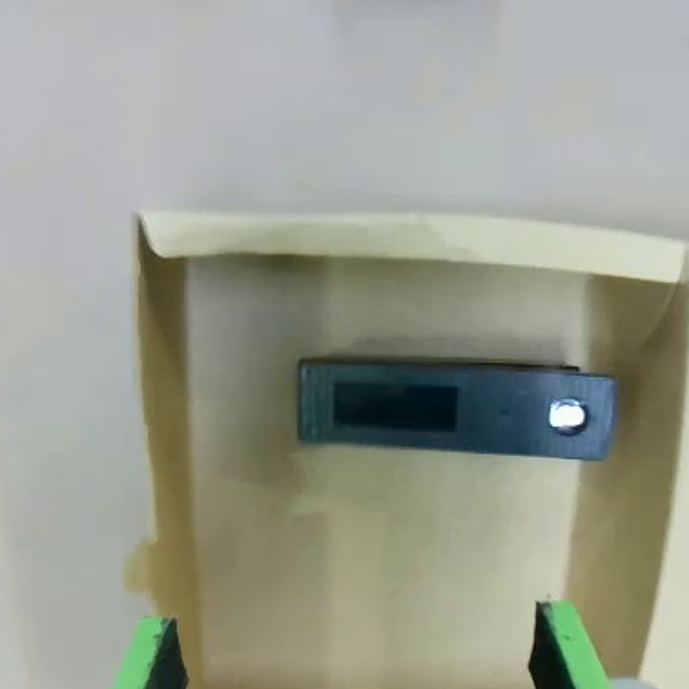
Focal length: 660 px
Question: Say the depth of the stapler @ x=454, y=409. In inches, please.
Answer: The distance between the lens and the stapler @ x=454, y=409 is 10.0 in.

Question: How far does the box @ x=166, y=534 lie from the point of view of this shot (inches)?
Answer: The camera sees the box @ x=166, y=534 at a depth of 9.5 in.

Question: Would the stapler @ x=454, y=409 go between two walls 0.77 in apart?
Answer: No.

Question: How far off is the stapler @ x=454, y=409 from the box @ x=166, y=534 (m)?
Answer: The box @ x=166, y=534 and the stapler @ x=454, y=409 are 0.121 m apart.

